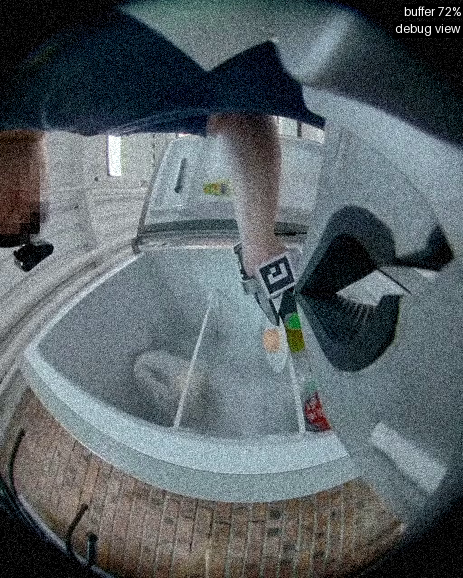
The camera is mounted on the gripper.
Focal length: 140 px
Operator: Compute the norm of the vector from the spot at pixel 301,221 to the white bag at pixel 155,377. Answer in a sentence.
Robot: Taking depth into account, the spot at pixel 301,221 and the white bag at pixel 155,377 are 59.6 centimeters apart.
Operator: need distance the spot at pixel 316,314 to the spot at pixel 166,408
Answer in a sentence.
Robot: The spot at pixel 316,314 and the spot at pixel 166,408 are 43.3 centimeters apart.
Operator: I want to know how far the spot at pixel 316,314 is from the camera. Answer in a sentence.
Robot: The range from the camera to the spot at pixel 316,314 is 7.8 centimeters.
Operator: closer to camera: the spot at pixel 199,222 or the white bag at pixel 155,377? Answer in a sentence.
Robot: For the spot at pixel 199,222 versus the white bag at pixel 155,377, closer to the camera is the white bag at pixel 155,377.
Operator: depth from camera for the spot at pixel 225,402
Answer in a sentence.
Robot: The spot at pixel 225,402 has a depth from the camera of 39.9 centimeters.
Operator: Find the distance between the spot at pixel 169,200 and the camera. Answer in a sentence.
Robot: In camera coordinates, the spot at pixel 169,200 has a depth of 37.0 centimeters.
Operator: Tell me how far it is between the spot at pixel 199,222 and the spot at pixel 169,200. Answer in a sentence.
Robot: The vector from the spot at pixel 199,222 to the spot at pixel 169,200 has a length of 13.5 centimeters.
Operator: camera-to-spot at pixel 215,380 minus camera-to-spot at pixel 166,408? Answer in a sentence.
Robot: Along the viewing axis, the spot at pixel 215,380 lies beyond the spot at pixel 166,408 by 18.7 centimeters.
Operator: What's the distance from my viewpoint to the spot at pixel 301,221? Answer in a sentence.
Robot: The depth of the spot at pixel 301,221 is 35.2 centimeters.
